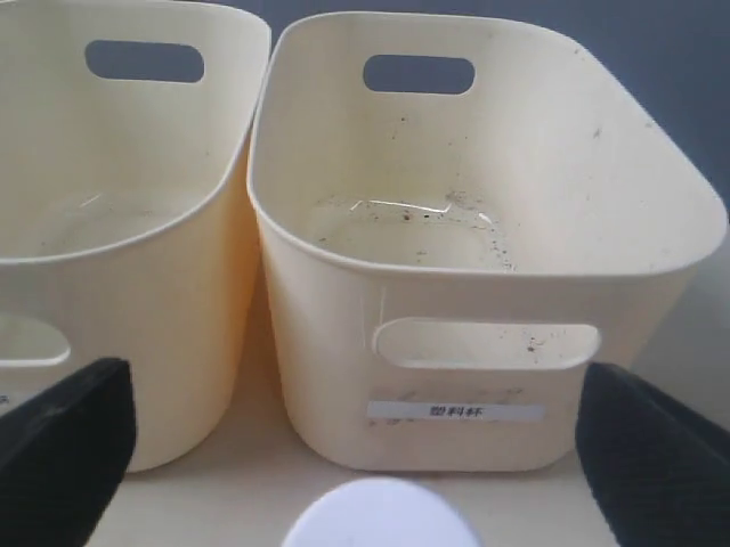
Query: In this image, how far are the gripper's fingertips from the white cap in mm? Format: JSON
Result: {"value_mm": 23}
